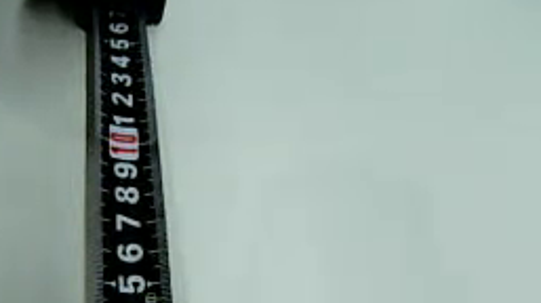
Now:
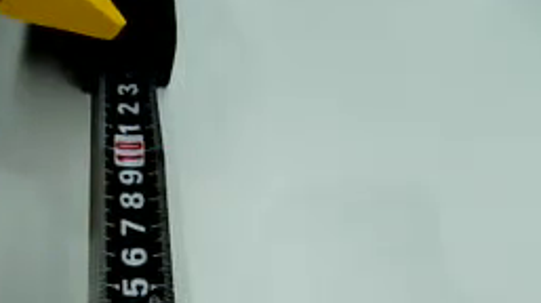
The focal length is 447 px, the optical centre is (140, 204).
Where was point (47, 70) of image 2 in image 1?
[47, 12]
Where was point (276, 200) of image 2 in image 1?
[262, 130]
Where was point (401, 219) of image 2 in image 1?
[382, 151]
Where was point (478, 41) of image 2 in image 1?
[458, 0]
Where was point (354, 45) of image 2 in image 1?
out of view
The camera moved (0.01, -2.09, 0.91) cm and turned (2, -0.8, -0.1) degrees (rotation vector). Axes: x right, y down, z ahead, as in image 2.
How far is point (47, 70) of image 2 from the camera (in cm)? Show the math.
Same point in image 1: (47, 12)
Lens distortion: too large to triangulate
Depth by eye ≈ 18.5 cm
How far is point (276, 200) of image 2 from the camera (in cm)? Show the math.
Same point in image 1: (262, 130)
Lens distortion: small
With the camera's turn undone = (262, 130) rotated by (-2, 0.8, 0.1) degrees = (268, 146)
Parallax in y = 146 - 200 = -54 px
Pixels from centre = 146 - 204 = -58 px
Depth = (focal length · move down - pixels from centre · move ahead) / parallax = (447 · (-2.09) - (-58) · 0.91) / (-54) = (-934.23 - (-52.78)) / (-54) = -881.45 / (-54) = 16.3 cm
